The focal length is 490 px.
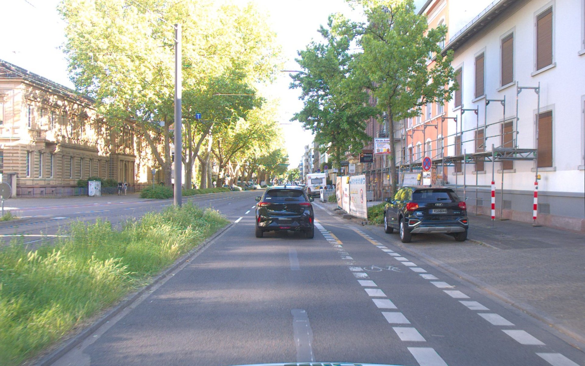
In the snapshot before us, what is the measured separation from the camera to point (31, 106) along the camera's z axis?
46.1 metres

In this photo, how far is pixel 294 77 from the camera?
40.6 m

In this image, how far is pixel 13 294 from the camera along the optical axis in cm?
527

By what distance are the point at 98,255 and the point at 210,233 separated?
21.1 ft

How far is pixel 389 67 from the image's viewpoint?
17750 millimetres

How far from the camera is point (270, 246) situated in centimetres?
1216

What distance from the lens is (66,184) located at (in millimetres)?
53502

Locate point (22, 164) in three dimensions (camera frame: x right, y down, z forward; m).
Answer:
(-24.66, -1.34, 44.13)

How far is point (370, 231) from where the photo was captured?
16723 mm

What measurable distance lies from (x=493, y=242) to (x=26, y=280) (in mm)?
10640

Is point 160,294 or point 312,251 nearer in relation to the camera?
point 160,294

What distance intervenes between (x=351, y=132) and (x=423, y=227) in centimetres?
2546

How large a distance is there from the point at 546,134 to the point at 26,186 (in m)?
43.2

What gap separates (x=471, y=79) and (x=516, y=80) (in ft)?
15.9

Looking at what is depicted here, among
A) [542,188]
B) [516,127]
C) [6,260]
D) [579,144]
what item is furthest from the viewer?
[516,127]

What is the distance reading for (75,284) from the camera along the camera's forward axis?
239 inches

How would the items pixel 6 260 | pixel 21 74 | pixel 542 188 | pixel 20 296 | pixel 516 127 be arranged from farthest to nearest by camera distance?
pixel 21 74 → pixel 516 127 → pixel 542 188 → pixel 6 260 → pixel 20 296

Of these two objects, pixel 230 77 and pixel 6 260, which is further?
pixel 230 77

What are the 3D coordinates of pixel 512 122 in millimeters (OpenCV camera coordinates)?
(8365, -2141, 19174)

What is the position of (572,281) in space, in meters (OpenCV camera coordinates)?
(4.49, 1.58, 8.00)

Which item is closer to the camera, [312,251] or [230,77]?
[312,251]

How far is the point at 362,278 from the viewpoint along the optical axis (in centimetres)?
819

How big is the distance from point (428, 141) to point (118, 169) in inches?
1915
